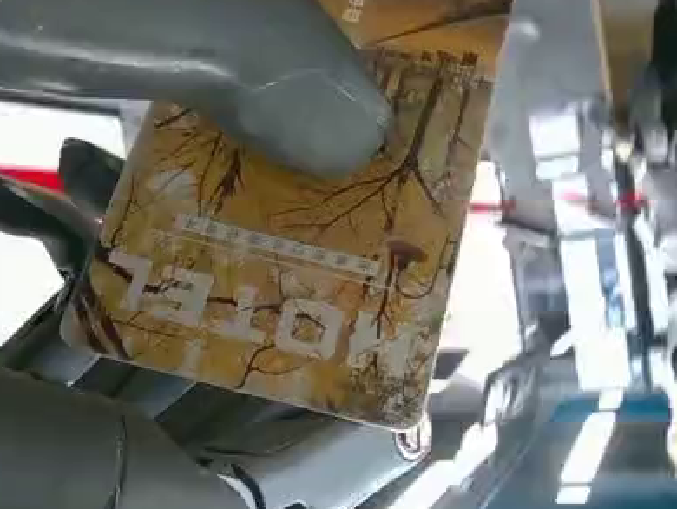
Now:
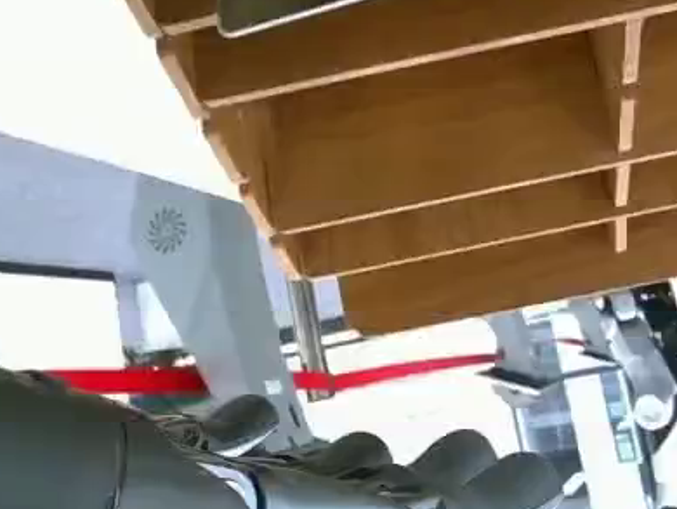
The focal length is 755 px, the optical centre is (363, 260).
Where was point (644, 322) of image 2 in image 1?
[676, 165]
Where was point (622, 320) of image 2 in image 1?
[654, 162]
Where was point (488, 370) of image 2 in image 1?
[500, 220]
